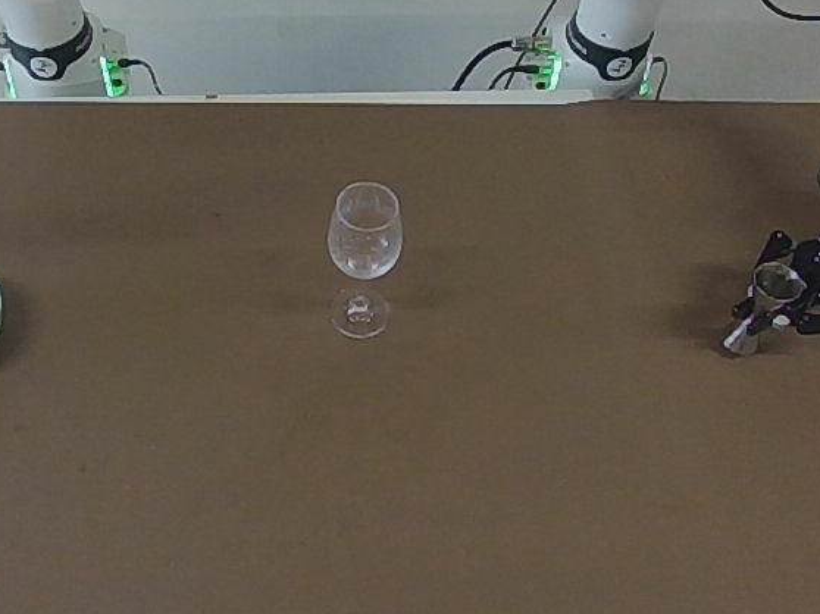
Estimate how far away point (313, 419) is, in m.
0.966
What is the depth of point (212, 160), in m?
1.182
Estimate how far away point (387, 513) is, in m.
0.908
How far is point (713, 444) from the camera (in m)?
0.954
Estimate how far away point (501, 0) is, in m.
1.874
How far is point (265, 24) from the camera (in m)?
1.912
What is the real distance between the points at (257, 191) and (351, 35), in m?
0.902
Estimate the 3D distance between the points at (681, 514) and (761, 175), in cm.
50.5
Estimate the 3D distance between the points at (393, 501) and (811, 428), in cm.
46.1
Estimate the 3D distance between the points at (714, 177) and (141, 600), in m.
0.866
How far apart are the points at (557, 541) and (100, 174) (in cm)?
71.0
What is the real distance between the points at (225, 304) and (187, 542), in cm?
28.2
